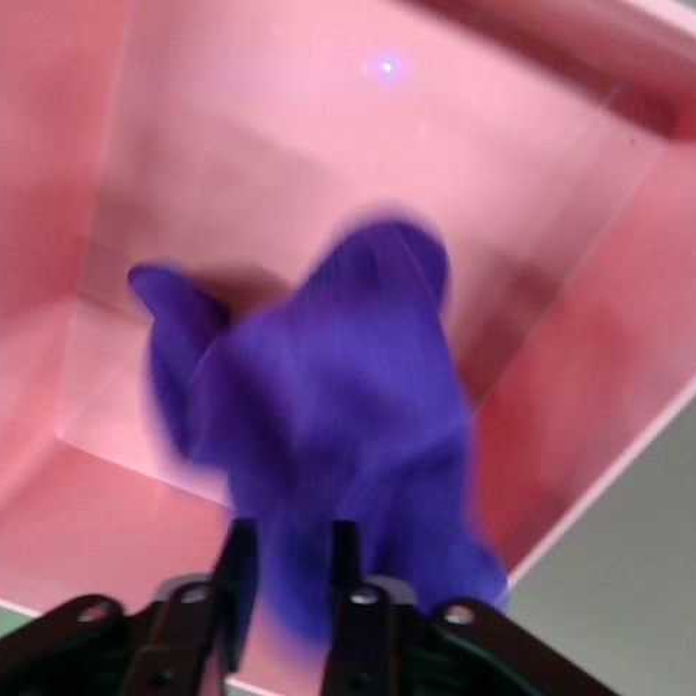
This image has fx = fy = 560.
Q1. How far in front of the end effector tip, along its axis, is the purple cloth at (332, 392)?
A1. approx. 16 millimetres

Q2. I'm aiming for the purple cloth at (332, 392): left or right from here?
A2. right

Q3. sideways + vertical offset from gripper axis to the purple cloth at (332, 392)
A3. right: 10 millimetres / up: 45 millimetres

